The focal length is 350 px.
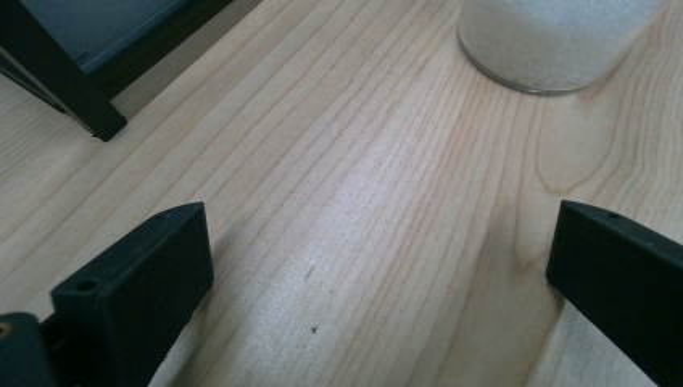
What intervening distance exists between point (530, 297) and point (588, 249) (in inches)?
0.50

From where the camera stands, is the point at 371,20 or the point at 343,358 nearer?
the point at 343,358

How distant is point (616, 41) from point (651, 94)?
1.8cm

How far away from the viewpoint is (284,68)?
0.067 m

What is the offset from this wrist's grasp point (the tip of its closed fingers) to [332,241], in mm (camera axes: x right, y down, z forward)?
(-11, -1, -62)

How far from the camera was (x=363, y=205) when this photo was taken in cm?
5.4

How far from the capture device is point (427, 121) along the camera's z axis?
0.201ft

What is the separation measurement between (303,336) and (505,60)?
0.057m

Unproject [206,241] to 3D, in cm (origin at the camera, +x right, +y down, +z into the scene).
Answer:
(-1.6, 0.6, 4.1)

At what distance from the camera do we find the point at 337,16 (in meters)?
0.074

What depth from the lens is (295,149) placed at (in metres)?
0.059

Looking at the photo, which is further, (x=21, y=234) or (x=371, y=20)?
(x=371, y=20)

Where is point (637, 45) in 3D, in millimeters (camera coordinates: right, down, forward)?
(60, -30, 70)

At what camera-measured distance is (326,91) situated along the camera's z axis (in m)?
0.065

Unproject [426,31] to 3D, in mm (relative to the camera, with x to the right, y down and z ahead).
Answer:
(17, -34, 72)

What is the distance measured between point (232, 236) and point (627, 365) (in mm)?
55

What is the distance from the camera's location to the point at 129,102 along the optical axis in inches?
2.50

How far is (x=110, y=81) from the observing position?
5.9cm

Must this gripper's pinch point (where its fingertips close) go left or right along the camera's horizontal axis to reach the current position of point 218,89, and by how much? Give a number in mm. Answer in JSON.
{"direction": "left", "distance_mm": 33}

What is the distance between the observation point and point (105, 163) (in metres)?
0.058

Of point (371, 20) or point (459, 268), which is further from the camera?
point (371, 20)

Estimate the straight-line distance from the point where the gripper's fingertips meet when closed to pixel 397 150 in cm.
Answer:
5.7

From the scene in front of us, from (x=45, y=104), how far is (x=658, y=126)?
110 millimetres

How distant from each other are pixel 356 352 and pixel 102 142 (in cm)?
5.4
